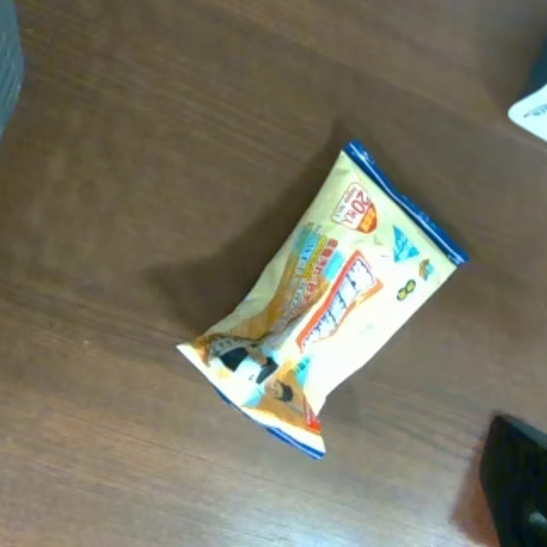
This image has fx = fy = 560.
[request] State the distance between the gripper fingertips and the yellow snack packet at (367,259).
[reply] About 340 millimeters from the yellow snack packet at (367,259).
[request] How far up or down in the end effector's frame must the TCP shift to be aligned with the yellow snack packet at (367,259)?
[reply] The up/down offset of the yellow snack packet at (367,259) from the tool axis, in the end effector's frame, is 113 millimeters down.
